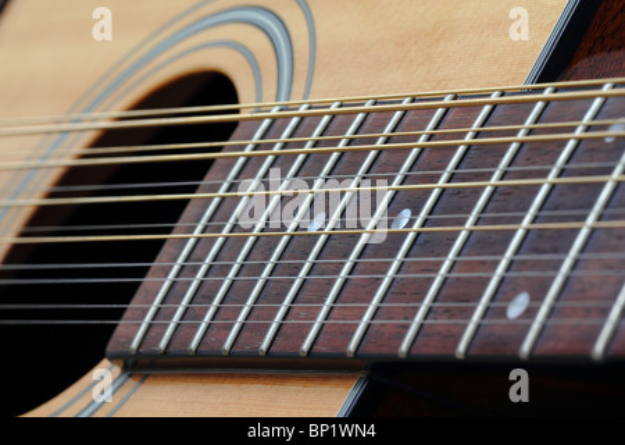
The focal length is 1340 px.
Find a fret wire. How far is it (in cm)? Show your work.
Pixel: (522, 228)
Edge pixels: (456, 353), (609, 84)
Apparent size = sqrt((609 - 456)^2 + (353 - 84)^2) = 309 px
Real size: about 5.0 cm
Depth = focal length * real size / apparent size = 1340 * 5.0 / 309 = 21.7 cm
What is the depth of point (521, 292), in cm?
21.1
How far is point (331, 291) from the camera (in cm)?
23.4
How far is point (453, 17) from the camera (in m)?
0.27
